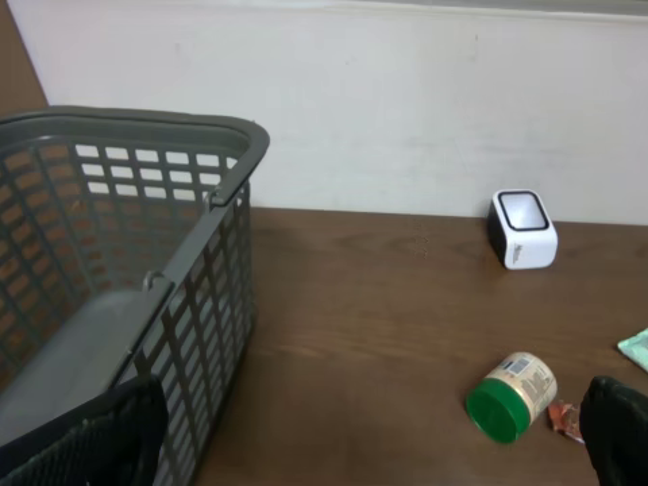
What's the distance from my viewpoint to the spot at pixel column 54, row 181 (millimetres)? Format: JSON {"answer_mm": 518}
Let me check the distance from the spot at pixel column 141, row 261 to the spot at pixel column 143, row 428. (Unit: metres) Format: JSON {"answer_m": 0.540}
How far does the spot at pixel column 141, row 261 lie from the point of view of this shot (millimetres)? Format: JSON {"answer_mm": 599}
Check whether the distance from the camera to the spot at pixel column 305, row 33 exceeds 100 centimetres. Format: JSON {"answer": false}
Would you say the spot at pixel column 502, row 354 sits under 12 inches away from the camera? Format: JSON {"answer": false}
